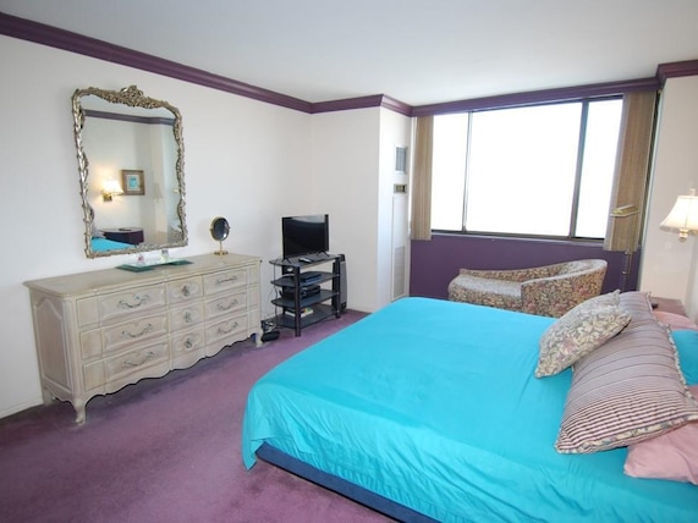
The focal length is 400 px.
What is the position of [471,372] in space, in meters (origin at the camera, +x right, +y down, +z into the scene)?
(0.61, 0.55, 2.02)

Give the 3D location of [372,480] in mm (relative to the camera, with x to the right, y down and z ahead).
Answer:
(99, 940, 1727)

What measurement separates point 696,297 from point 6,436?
501 cm

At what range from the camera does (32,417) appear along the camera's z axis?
275cm

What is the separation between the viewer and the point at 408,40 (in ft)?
9.72

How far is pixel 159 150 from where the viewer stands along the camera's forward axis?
3.53 meters

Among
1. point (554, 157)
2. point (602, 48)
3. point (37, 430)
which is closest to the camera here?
point (37, 430)

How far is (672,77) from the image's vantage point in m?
3.53

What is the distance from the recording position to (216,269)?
3448mm

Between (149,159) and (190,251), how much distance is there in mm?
903

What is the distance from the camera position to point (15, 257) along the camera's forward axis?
2705 millimetres

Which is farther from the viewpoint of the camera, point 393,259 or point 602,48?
point 393,259

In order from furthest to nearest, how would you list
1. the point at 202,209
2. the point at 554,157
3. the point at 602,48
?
the point at 554,157
the point at 202,209
the point at 602,48

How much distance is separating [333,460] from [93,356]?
73.1 inches

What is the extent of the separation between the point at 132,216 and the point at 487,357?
9.65 feet

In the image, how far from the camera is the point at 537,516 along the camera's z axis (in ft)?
4.50

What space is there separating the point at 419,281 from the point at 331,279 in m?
1.39

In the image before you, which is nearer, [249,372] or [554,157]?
[249,372]

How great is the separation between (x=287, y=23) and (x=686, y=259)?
382 cm

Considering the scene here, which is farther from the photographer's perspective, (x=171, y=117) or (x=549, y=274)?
(x=549, y=274)

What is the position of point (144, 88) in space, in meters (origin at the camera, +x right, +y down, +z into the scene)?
(-1.72, -1.45, 3.37)

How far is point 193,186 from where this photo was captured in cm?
384

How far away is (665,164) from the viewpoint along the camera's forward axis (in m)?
3.60
